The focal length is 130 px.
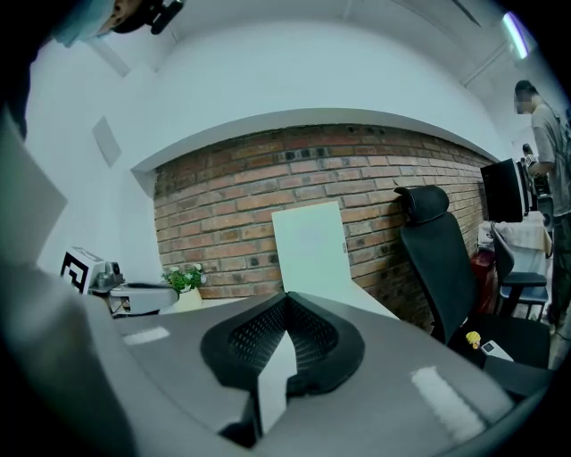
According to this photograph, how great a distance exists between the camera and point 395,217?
0.523m

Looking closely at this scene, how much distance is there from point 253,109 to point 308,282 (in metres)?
0.641

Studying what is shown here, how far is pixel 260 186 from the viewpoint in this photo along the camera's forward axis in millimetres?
527

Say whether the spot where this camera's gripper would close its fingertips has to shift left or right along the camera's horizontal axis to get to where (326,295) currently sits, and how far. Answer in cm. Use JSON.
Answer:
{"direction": "right", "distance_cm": 13.8}

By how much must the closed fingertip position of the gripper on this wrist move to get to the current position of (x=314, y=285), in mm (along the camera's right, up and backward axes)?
(94, -160, -342)

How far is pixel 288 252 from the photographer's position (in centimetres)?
45.5

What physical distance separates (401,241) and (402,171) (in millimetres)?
430

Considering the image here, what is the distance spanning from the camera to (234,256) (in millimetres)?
515

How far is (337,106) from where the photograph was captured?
1.270 ft

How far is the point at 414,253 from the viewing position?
31.6 centimetres

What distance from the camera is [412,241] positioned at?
334 mm

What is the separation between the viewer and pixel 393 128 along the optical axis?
0.536 m

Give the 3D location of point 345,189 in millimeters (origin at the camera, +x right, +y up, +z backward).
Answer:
(232, 147, -528)

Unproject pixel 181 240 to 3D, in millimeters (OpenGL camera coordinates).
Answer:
(-490, -71, -513)

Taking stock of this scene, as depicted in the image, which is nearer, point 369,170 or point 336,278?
point 336,278

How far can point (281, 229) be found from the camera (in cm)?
45.8

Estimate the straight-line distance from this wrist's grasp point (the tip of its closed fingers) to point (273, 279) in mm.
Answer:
441

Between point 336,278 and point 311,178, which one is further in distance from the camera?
point 311,178

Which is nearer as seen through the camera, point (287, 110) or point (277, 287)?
point (287, 110)

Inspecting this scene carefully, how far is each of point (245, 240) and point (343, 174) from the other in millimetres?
486

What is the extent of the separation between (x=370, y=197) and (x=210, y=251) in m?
0.721

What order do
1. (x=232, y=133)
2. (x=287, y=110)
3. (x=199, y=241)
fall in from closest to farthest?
(x=287, y=110), (x=232, y=133), (x=199, y=241)

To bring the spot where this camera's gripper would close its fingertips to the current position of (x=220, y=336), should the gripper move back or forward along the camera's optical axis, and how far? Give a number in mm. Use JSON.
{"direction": "back", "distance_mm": 62}

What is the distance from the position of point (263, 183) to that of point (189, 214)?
0.362 meters

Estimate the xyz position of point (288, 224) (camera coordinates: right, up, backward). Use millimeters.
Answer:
(-4, 2, -458)

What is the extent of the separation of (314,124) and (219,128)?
0.408 metres

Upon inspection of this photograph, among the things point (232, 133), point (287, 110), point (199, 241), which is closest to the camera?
point (287, 110)
